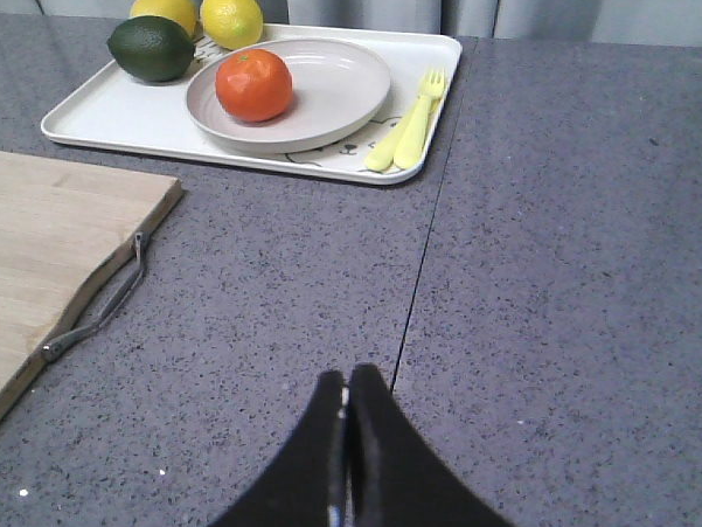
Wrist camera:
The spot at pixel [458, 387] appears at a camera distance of 34.0 centimeters.
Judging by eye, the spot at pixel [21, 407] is 34.7 centimeters from the camera.
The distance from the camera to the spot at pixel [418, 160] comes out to 47.9 centimeters.
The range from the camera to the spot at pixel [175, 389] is 35.0 centimeters.
